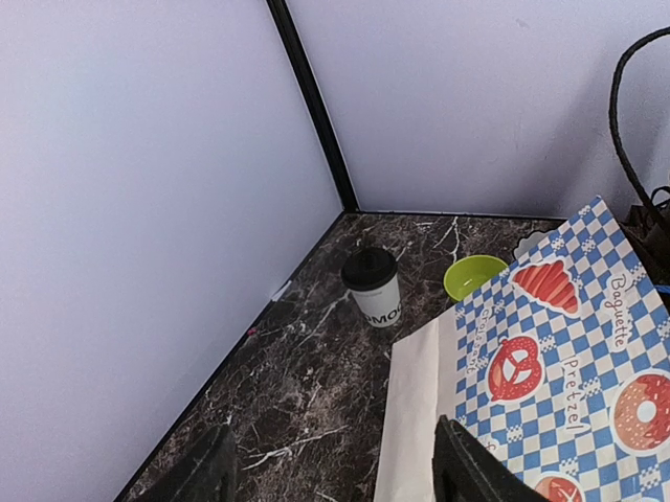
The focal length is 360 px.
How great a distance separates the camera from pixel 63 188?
406mm

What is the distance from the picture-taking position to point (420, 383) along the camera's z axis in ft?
1.05

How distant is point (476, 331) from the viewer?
294mm

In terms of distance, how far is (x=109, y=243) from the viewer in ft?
1.55

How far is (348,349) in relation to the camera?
57.8cm

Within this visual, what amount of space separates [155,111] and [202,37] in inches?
7.41

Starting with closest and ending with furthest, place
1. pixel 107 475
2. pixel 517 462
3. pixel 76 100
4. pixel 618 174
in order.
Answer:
pixel 517 462 → pixel 76 100 → pixel 107 475 → pixel 618 174

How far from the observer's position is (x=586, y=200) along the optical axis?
0.64 m

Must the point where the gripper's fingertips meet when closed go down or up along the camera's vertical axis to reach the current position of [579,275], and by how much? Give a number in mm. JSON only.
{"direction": "up", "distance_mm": 37}

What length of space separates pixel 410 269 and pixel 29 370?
0.67m

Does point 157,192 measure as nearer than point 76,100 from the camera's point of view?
No

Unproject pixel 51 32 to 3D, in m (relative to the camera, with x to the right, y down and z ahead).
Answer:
(-0.395, -0.316, 0.342)

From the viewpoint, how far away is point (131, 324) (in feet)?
1.66

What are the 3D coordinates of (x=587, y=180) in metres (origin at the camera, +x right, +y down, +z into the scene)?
(0.552, -0.152, 0.610)

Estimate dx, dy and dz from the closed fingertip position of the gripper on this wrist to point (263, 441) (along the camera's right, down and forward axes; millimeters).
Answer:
(-97, 229, 389)

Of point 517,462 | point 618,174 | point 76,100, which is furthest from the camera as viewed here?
point 618,174

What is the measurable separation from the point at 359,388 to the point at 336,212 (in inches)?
21.57

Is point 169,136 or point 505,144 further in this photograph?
point 505,144

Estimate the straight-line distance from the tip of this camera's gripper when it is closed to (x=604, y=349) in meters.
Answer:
0.19

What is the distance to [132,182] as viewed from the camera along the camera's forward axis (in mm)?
498

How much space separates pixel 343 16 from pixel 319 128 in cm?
29.2

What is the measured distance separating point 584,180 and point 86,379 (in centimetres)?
98.9

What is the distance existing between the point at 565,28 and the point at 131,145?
0.77 meters

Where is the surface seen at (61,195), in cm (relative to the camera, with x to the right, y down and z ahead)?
(-37.2, -8.0, 40.5)

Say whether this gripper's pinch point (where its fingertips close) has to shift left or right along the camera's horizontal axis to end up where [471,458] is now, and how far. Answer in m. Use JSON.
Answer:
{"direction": "right", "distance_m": 0.030}

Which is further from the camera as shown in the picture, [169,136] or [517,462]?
[169,136]

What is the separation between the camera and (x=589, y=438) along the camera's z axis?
0.15 m
